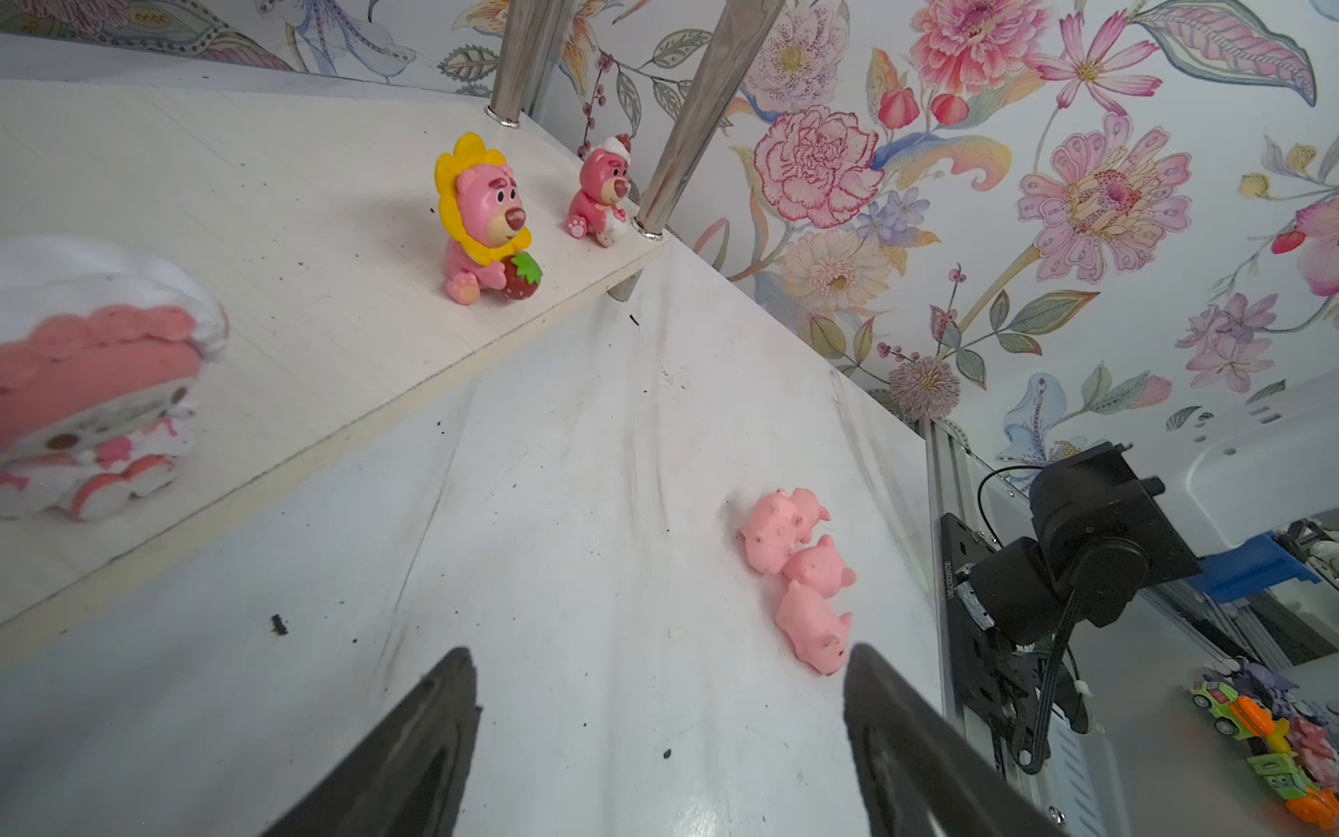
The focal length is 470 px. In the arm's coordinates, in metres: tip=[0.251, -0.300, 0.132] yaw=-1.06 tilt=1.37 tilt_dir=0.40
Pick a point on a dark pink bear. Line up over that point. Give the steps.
Dark pink bear: pixel (601, 195)
Going straight down, the gripper lands at: (492, 824)
Offset right in the picture ≈ -0.032 m, ignoring height (the point only appears right of the landing spot because of the viewpoint)
Offset up in the picture ≈ 0.293 m
Picture right, in the arm's axes = (cos(yaw), sin(yaw)) = (cos(-1.06), sin(-1.06)) = (0.489, -0.872)
Picture up, in the arm's axes = (-sin(yaw), cos(yaw)) = (0.872, 0.489)
Move = offset right * picture right + offset up * picture up = -0.032 * (0.489, -0.872) + 0.293 * (0.872, 0.489) = (0.240, 0.171) m
New position = tip + move = (0.251, -0.300) + (0.240, 0.171) = (0.491, -0.129) m
Distance to move = sqrt(0.240^2 + 0.171^2) = 0.295 m
Lined up already (within 0.02 m)? 0.295 >= 0.02, so no
